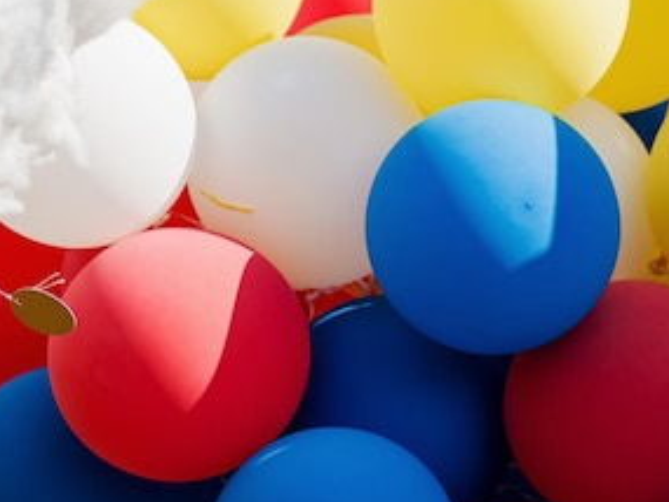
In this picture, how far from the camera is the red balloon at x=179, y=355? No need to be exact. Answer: 8 ft
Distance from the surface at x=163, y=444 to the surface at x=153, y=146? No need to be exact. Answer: 1 ft
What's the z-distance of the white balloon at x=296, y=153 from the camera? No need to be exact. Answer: 9 ft
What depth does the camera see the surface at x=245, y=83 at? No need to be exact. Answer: 9 ft
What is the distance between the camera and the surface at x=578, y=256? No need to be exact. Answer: 8 ft
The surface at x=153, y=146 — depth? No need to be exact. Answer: 8 ft
